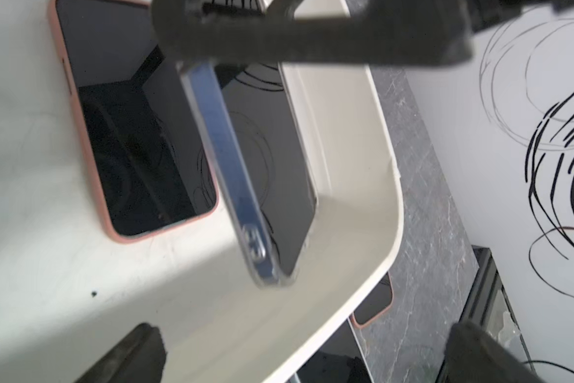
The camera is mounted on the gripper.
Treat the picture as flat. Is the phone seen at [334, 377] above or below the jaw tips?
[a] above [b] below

[b]

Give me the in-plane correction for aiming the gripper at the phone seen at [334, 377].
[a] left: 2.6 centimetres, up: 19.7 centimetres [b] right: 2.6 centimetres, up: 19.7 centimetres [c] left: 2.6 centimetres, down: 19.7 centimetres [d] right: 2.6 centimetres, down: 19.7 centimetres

[d]

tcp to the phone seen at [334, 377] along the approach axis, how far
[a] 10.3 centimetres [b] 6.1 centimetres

[a]

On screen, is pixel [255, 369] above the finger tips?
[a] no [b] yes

[a]

